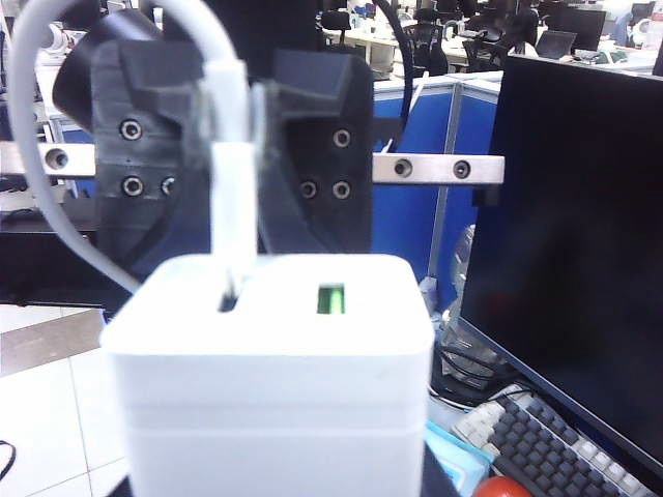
Quick one: the spot at (469, 161) or the spot at (164, 61), which is farther out from the camera?
the spot at (469, 161)
camera to the spot at (145, 125) distance pls
A rough figure will do.
0.14 metres
What distance is the spot at (498, 342) from the camera at? A rough figure will do.
0.62 metres
i need the depth for the spot at (466, 56)
A rough figure will do.
2.73 metres
What distance separates the spot at (598, 309) from the camera? A rough figure will do.
0.48 metres
Tell me how far into the scene the spot at (495, 346) sits, measured from the camera. A rough figure will do.
0.63 metres
How far apart are the spot at (498, 342) and the spot at (466, 56) in real space, point to point? A rough figure will do.
2.50 metres
Q: distance between the spot at (598, 309) and the spot at (495, 346)? A rough figure will do.
0.17 metres
